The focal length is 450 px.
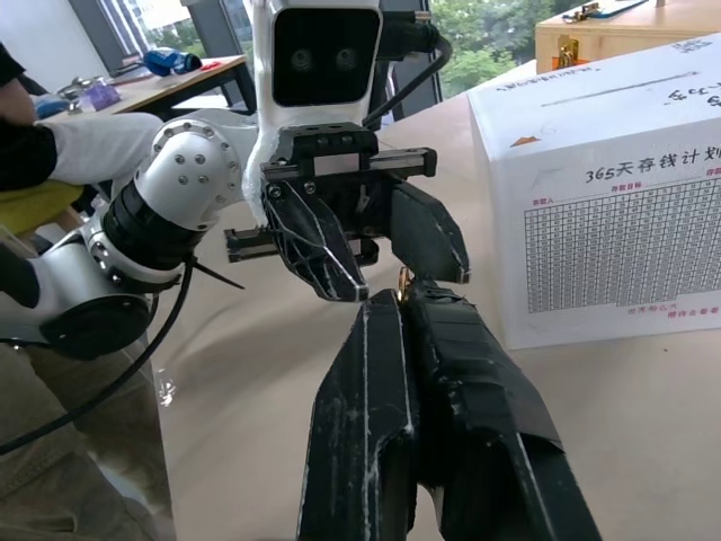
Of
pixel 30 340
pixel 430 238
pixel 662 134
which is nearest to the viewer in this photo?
pixel 430 238

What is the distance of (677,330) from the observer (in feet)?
0.94

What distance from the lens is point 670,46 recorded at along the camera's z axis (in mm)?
288

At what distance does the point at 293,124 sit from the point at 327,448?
15.8 centimetres

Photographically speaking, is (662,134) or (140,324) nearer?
(662,134)

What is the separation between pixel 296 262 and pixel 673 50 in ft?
0.95

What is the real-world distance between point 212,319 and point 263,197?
0.831 feet

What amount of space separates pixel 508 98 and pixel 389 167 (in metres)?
0.15

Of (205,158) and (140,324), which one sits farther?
(140,324)

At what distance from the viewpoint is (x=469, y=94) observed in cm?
31.3

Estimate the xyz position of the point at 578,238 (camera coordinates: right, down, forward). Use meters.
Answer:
(0.129, -0.019, 0.257)

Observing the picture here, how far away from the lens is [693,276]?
0.27 meters

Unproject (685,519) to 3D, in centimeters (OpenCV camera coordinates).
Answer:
(15.0, 11.3, 20.1)

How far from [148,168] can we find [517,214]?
21.3 cm

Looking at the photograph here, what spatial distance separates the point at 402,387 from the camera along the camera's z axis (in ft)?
0.20

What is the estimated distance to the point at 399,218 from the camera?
18.7 centimetres

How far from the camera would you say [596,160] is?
9.04 inches

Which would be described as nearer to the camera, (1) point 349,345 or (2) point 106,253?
(1) point 349,345

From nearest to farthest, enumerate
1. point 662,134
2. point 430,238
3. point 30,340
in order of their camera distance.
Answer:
point 430,238, point 662,134, point 30,340

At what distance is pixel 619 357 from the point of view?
0.28 m

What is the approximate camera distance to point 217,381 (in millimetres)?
349

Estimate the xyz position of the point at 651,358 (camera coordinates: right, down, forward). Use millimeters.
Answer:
(183, 54, 272)

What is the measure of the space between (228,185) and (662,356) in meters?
0.28
